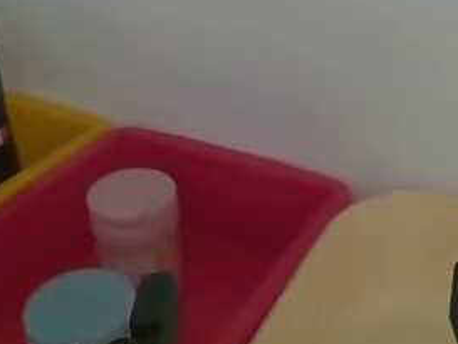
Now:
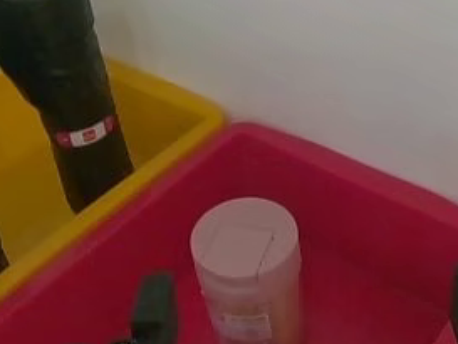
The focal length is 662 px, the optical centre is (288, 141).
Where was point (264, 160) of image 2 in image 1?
[142, 154]
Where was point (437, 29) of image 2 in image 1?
[271, 25]
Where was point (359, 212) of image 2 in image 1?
[224, 186]
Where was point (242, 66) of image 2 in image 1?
[121, 78]
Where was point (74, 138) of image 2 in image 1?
out of view
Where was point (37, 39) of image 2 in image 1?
out of view
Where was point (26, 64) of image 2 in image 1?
out of view
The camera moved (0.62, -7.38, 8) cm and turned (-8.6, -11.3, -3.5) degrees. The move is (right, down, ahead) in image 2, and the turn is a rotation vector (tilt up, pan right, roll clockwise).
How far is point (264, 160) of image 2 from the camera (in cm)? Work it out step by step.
Same point in image 1: (142, 154)
Lens distortion: small
Corrected for the turn = (142, 154) rotated by (8.6, 11.3, 3.5) degrees = (277, 50)
Parallax in y = 50 - 160 = -110 px
Pixels from centre = 50 - 141 = -91 px
Depth = (focal length · move down - pixels from centre · move ahead) / parallax = (662 · (-7.38) - (-91) · 8) / (-110) = (-4885.56 - (-728)) / (-110) = -4157.56 / (-110) = 37.8 cm
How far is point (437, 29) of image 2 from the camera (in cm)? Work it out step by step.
Same point in image 1: (271, 25)
Lens distortion: small
Corrected for the turn = (271, 25) rotated by (8.6, 11.3, 3.5) degrees = (416, -81)
Parallax in y = -81 - 29 = -110 px
Pixels from centre = -81 - 141 = -222 px
Depth = (focal length · move down - pixels from centre · move ahead) / parallax = (662 · (-7.38) - (-222) · 8) / (-110) = (-4885.56 - (-1776)) / (-110) = -3109.56 / (-110) = 28.3 cm
